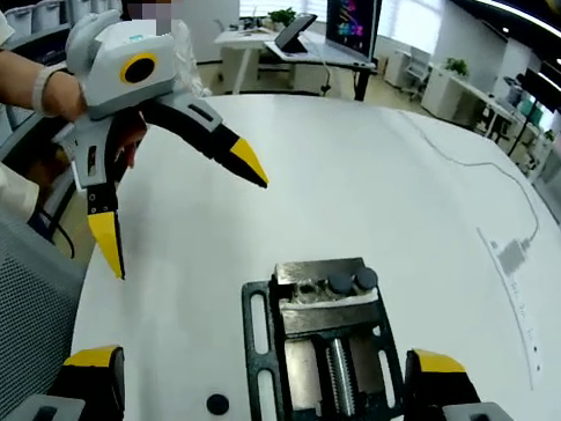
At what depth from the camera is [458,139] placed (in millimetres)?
589

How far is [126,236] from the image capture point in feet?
0.818

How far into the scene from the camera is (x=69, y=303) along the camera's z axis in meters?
0.189

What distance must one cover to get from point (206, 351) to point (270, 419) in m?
0.081

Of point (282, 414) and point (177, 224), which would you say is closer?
point (282, 414)

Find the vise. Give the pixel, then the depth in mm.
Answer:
(323, 347), 164 mm

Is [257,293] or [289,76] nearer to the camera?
[257,293]

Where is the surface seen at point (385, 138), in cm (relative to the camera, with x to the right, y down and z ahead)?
(22.6, -15.8, 47.7)

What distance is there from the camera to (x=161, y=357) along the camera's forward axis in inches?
6.52

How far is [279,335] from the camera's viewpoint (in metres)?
0.177

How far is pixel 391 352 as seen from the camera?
18.2cm

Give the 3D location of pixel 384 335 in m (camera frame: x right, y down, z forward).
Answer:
(0.100, 0.113, 0.193)

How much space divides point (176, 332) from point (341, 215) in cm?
23.0

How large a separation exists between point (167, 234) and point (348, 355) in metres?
0.225

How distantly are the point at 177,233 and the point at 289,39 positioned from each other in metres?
0.616

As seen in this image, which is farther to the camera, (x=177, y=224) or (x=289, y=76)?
(x=289, y=76)

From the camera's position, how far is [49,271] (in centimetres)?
17.1

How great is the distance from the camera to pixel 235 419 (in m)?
0.139
